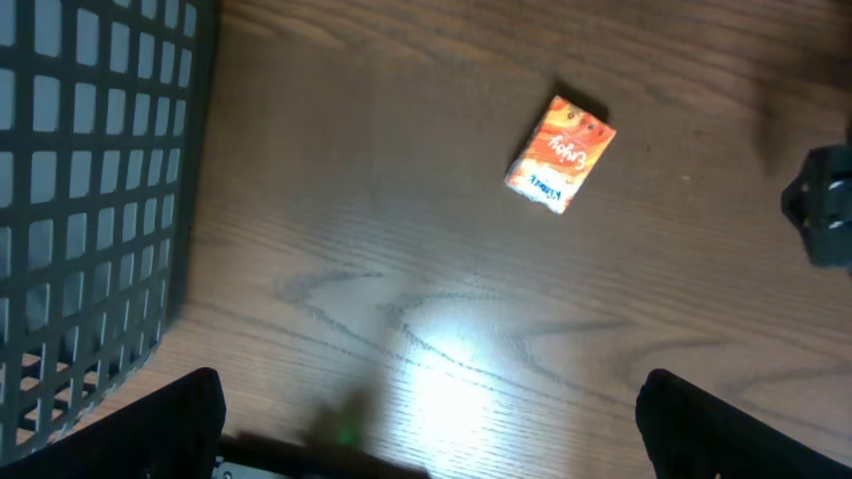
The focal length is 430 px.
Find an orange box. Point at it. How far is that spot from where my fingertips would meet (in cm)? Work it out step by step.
Where the fingertips would meet: pixel (425, 393), depth: about 9.5 cm
Orange box: pixel (573, 137), depth: about 31.5 cm
Ahead = object depth - fingertip depth = 31.5 - 9.5 = 22.0 cm
Right of the fingertips: about 10.6 cm
Down from the fingertips: about -10.9 cm
Straight-line distance = sqrt(ahead^2 + right^2 + down^2) = sqrt(22.0^2 + 10.6^2 + (-10.9)^2) = 26.7 cm
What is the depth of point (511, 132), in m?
0.352
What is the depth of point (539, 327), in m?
0.381
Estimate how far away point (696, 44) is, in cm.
32.8
